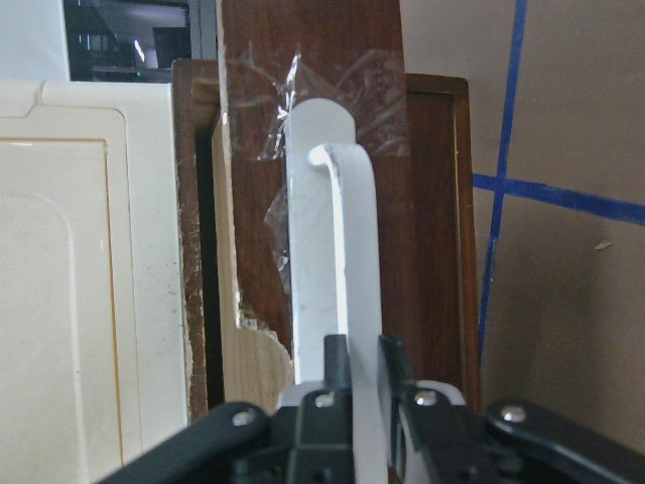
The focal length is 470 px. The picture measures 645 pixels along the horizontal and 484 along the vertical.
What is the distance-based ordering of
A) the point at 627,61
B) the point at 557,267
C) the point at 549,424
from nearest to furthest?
the point at 549,424
the point at 627,61
the point at 557,267

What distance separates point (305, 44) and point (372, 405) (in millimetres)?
144

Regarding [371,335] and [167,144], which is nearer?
[371,335]

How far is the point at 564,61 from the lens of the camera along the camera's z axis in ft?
0.854

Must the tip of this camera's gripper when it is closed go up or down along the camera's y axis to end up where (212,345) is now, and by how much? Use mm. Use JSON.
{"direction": "down", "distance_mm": 28}

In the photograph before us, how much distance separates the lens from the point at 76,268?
283 millimetres

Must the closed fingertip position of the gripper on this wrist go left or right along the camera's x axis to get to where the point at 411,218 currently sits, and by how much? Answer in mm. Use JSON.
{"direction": "right", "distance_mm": 24}

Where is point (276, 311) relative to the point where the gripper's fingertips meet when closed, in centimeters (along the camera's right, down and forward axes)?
(-3.3, -1.0, 3.2)

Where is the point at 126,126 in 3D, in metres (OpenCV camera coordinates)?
(-0.125, -0.070, 0.289)

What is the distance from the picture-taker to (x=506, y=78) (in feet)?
1.011

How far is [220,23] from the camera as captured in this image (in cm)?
18.6

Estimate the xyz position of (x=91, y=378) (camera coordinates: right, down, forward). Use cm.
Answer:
(-14.6, 8.4, 28.6)

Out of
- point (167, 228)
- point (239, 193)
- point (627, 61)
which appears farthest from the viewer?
point (167, 228)

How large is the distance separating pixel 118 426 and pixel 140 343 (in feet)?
0.171

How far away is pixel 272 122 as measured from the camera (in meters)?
0.190

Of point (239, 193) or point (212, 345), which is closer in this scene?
point (239, 193)

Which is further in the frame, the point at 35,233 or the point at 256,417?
the point at 35,233

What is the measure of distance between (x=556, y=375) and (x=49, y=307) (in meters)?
0.304

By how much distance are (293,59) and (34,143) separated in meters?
0.179

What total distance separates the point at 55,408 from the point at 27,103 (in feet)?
0.594

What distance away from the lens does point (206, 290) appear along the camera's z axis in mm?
297

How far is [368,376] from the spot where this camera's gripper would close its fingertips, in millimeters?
9

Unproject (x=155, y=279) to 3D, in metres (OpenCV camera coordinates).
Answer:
(-0.109, 0.025, 0.294)

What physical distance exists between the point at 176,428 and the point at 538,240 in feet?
0.834

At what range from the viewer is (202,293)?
0.970 feet

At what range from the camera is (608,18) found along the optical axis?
0.232m

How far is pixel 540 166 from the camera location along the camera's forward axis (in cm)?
28.3
